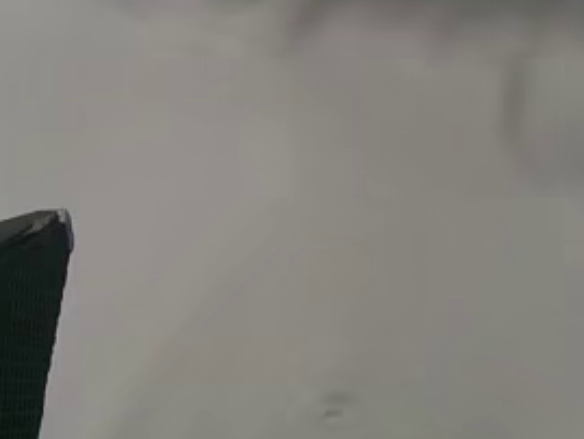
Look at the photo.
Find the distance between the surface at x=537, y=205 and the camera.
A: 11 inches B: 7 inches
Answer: A
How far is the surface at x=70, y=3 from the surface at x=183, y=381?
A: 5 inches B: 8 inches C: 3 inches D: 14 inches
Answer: B
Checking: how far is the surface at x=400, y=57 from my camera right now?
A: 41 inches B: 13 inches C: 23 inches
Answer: B
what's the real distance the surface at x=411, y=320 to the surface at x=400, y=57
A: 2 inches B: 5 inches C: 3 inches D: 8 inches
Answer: B
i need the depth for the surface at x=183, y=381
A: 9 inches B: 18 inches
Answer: A
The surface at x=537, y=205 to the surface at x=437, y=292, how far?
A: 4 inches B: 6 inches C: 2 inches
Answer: C
